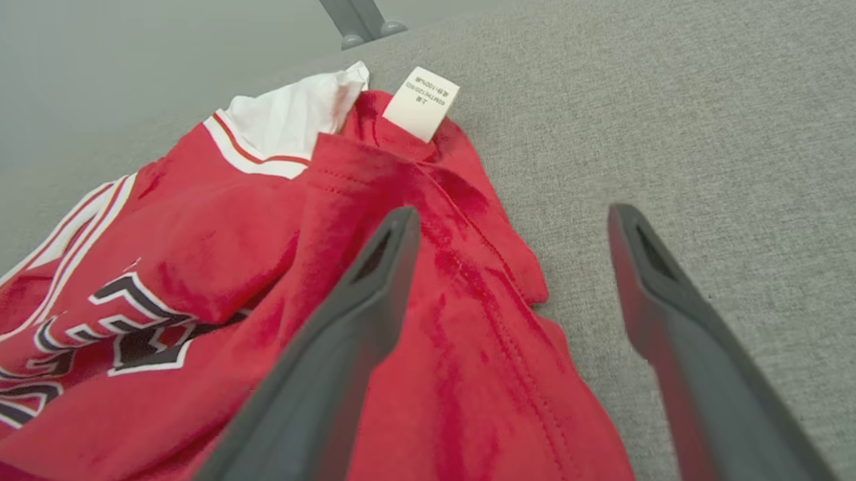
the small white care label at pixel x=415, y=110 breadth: 2.6 centimeters
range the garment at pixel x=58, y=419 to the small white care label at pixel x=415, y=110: 19.1 centimeters
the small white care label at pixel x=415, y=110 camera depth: 22.8 centimeters
